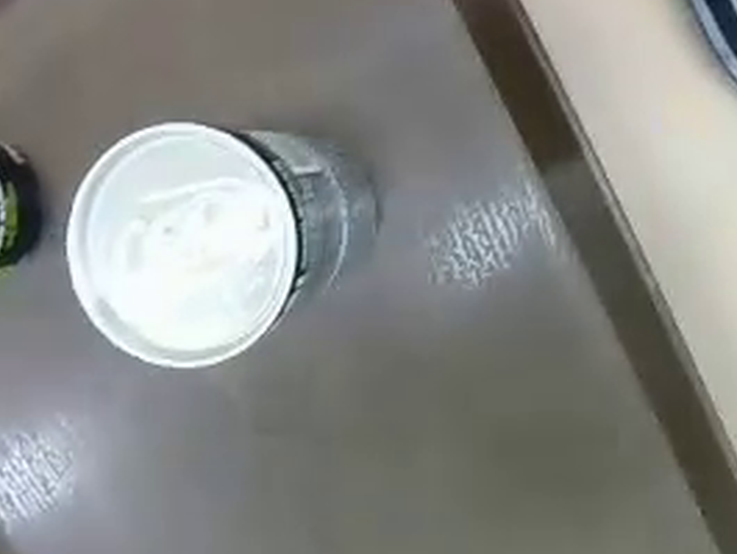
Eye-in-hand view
Q1. What's the range from the camera to the greyer can at <212, 240> (inches)?
A1. 8.4 inches

Q2. the spot at <162, 263> vs the spot at <574, 399>, which is further away
A2. The spot at <574, 399>

Q3. Would you say the spot at <40, 455> lies more than 6 inches from where the camera is? Answer yes or no.
A3. Yes

Q4. how far the greyer can at <212, 240> from the spot at <574, 399>
[inches]
A4. 6.1 inches

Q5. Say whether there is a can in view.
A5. Yes, there is a can seen from above.

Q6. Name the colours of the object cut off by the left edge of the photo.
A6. Black and green

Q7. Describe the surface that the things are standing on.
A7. A smooth, shiny grey surface

